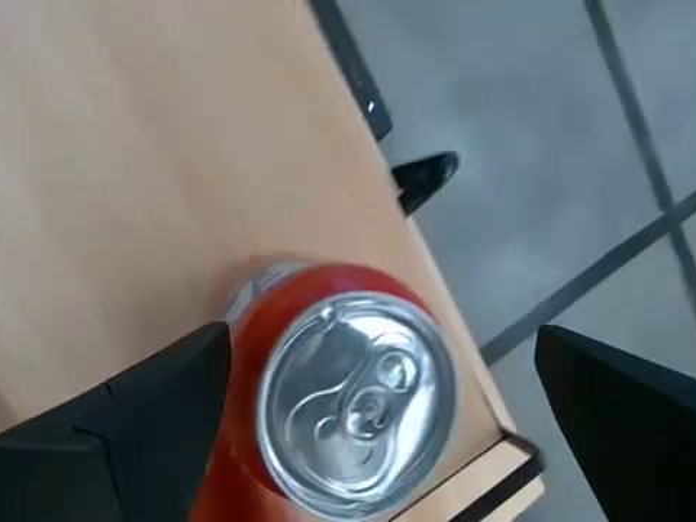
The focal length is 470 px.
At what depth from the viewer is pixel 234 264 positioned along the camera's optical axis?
219mm

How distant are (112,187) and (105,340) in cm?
6.6

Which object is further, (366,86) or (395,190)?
(366,86)

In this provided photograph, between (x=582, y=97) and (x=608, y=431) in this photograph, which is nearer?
(x=608, y=431)

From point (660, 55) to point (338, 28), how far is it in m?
1.433

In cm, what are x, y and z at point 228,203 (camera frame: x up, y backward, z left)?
(2.6, -21.7, 5.5)

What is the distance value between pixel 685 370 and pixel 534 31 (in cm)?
138.4

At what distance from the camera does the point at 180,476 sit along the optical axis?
8.1 cm

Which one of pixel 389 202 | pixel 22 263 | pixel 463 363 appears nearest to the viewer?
pixel 22 263

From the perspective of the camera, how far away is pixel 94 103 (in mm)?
197

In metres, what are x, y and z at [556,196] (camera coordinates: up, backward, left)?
(0.208, -1.503, -0.671)

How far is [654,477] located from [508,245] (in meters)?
1.456

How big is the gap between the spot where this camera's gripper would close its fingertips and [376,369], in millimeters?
17

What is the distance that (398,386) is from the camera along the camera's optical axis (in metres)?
0.125

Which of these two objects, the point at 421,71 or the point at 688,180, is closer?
the point at 421,71

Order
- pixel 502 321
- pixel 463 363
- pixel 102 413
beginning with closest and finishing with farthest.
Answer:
pixel 102 413, pixel 463 363, pixel 502 321

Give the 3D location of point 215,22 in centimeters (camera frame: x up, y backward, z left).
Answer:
(10.7, -21.0, 6.0)

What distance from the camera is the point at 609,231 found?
159.2 cm

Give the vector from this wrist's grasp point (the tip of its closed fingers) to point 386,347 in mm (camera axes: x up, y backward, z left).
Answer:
(-4, -14, 1)

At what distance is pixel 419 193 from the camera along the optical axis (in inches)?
14.81

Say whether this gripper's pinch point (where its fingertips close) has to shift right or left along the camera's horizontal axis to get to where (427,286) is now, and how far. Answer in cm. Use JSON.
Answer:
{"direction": "right", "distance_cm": 3.1}

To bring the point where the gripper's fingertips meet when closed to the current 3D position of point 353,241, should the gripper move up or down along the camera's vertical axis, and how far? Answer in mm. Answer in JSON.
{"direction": "up", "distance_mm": 28}

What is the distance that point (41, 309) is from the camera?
196mm

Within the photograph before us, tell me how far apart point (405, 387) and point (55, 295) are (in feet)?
0.516

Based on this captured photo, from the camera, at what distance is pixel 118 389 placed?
7.2 cm

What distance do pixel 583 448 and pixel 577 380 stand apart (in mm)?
13

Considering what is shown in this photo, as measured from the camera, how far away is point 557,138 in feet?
4.885
